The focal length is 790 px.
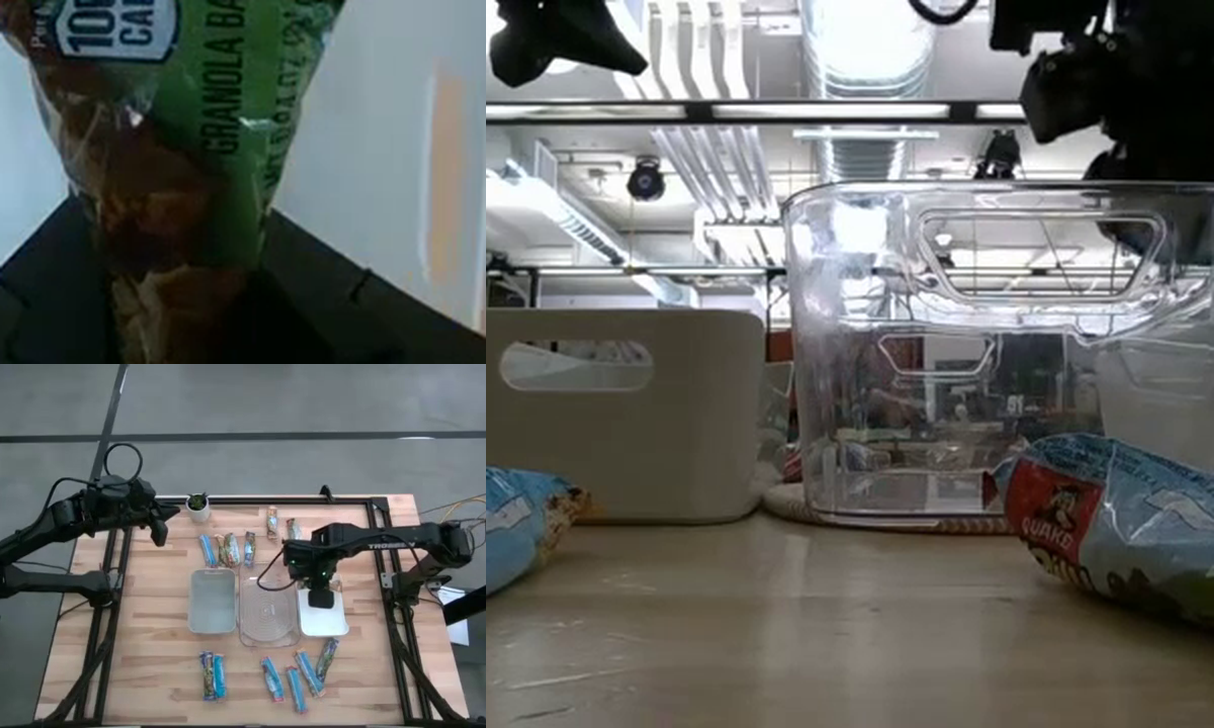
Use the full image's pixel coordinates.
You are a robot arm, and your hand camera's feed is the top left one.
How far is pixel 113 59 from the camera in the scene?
72mm

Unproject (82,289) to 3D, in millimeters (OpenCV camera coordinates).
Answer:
(-15, 10, 73)

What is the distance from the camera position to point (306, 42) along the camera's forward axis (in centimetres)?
7.3

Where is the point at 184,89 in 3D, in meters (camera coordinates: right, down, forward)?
(-0.005, -0.008, 0.072)

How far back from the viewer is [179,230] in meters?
0.076

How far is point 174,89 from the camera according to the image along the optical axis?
72mm

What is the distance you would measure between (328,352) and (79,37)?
35 millimetres

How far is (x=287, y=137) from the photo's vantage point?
0.249 ft

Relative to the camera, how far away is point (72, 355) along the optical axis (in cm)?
6.2

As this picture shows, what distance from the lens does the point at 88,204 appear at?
0.254 feet

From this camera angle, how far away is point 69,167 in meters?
0.077

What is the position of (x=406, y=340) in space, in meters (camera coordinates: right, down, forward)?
(0.013, 0.013, 0.070)

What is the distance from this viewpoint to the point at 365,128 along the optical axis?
23.4 cm

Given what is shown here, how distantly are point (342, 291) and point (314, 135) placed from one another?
15.7 cm
